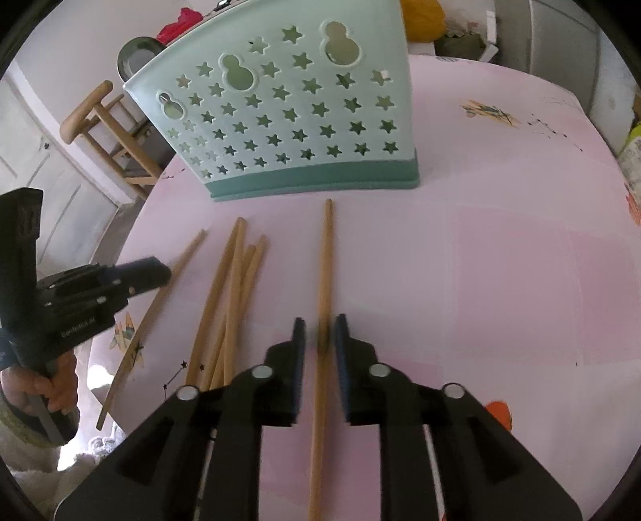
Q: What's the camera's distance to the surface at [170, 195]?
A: 251 millimetres.
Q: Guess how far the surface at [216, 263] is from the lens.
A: 175 millimetres.
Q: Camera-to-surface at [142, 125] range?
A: 1005 millimetres.
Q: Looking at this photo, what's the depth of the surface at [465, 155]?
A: 158 millimetres.
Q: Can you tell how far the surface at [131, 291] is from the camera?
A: 138 millimetres.
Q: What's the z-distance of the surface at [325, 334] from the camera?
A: 127 millimetres.
